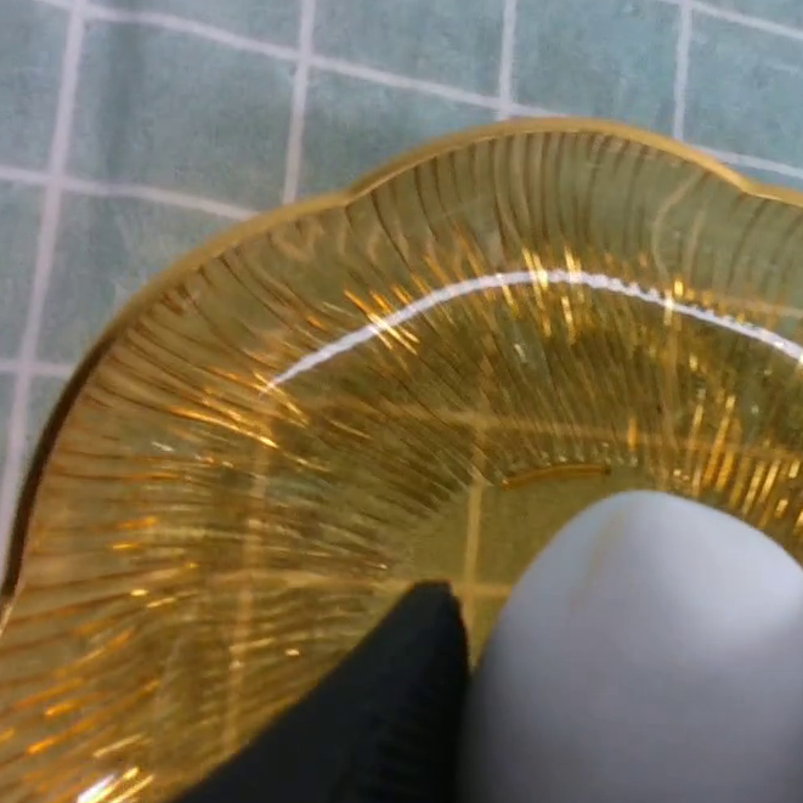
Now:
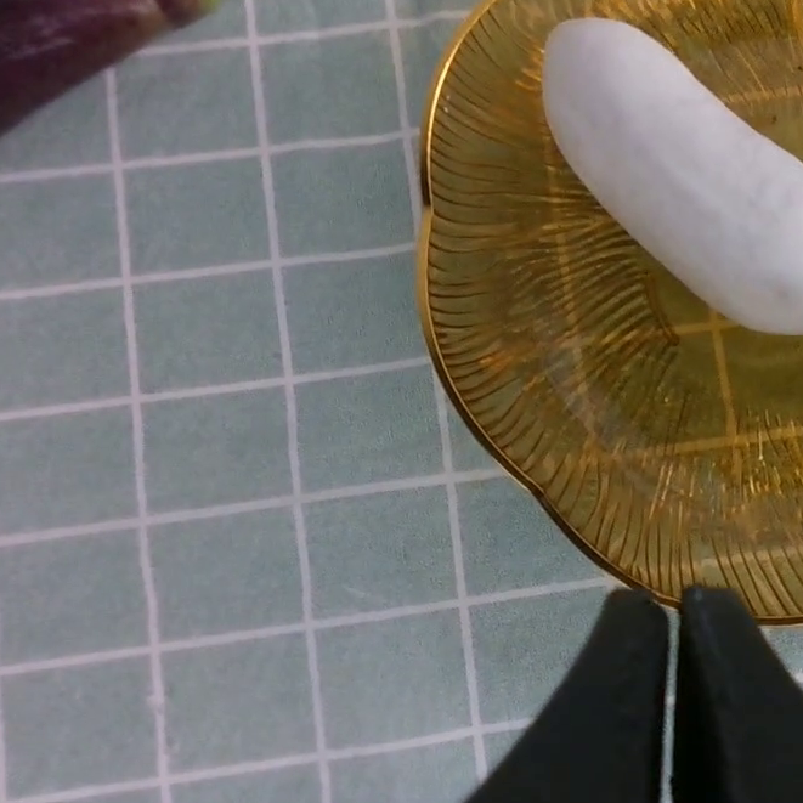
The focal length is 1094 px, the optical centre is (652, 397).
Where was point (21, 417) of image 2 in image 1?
out of view
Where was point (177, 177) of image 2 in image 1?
out of view
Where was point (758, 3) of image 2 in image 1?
[628, 316]
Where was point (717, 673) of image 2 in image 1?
on the gripper
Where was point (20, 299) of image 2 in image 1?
out of view
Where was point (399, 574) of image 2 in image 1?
out of view
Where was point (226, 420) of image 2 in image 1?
out of view
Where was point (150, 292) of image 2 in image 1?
out of view
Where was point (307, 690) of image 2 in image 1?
out of view
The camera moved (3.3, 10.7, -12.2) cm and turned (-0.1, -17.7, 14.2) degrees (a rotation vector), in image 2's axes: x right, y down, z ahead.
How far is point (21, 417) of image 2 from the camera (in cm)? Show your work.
Same point in image 1: out of view, so can't triangulate
Estimated depth ≈ 35.3 cm
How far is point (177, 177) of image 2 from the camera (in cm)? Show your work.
Same point in image 1: out of view, so can't triangulate
Estimated depth ≈ 36.9 cm
